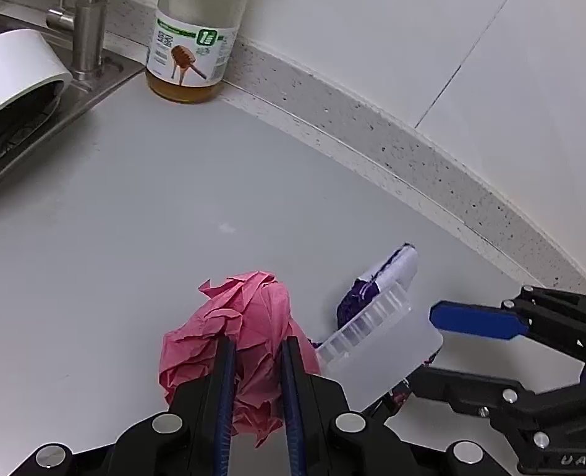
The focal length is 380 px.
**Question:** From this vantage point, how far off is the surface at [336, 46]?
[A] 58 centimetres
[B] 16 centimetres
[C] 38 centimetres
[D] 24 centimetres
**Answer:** C

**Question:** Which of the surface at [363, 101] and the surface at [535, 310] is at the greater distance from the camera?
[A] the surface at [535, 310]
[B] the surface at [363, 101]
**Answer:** B

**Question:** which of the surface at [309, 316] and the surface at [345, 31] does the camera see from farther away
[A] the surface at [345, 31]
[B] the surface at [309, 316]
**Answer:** A

